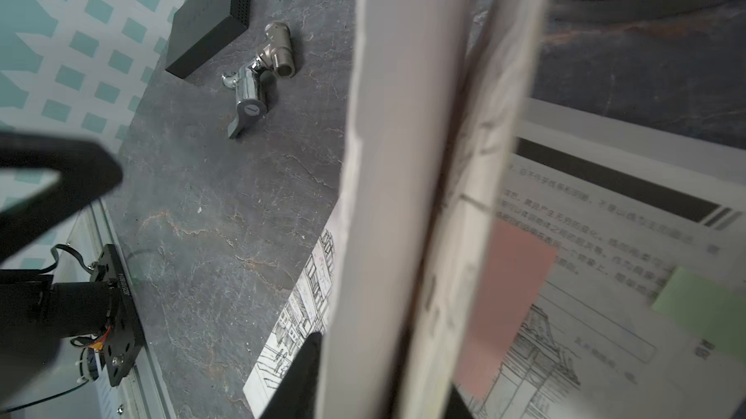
1. In cm, how far is the pink sticky note from the fingertips along x, y and z, given camera axes x right, y down, z forward? Positive values mean it lies in that axis's positive direction from the fingertips.
(8.2, -2.1, 5.1)
